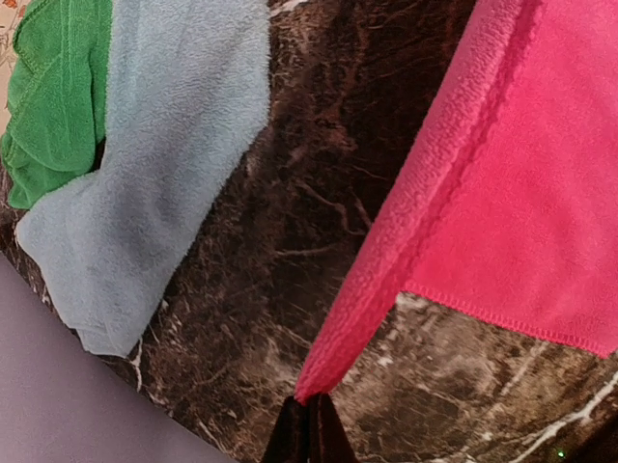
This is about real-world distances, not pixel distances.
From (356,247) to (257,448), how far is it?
20.2 centimetres

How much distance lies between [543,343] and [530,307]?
1.36 inches

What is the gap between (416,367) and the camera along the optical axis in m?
0.18

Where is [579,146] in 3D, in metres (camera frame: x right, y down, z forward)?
(0.140, -0.043, 0.121)

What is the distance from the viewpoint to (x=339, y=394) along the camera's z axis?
204 mm

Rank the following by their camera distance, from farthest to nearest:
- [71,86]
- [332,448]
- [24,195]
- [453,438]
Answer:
[24,195], [453,438], [71,86], [332,448]

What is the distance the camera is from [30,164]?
227mm

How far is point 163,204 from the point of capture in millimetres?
177

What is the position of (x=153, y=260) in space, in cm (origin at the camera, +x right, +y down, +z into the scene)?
(-9.2, 1.8, 19.2)

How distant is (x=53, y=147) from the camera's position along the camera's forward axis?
0.606 feet

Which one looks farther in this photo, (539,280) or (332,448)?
(539,280)

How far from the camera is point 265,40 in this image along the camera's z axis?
0.510ft

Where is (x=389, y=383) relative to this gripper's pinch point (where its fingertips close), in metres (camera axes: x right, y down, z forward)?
(0.054, 0.042, 0.099)

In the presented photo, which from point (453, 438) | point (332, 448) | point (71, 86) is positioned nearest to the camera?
point (332, 448)

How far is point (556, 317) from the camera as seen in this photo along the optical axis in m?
0.14

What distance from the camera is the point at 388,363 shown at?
7.40 inches

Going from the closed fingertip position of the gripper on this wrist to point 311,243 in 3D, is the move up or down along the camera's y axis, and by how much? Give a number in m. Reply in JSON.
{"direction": "up", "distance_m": 0.048}

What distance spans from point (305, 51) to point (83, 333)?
315 millimetres

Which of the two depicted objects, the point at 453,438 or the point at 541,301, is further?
the point at 453,438

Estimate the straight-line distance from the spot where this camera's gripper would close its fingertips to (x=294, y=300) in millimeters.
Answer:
105

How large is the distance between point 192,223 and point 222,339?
87mm

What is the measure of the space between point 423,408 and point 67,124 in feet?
1.01

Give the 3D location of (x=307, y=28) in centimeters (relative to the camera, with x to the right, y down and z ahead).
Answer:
(0.4, -11.1, 15.7)

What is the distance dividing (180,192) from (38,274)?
265 mm

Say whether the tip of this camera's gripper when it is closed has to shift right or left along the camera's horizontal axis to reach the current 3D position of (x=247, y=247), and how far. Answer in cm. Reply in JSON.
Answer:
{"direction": "left", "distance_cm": 3.4}

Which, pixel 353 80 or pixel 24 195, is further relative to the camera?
pixel 24 195

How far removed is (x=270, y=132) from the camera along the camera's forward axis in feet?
0.58
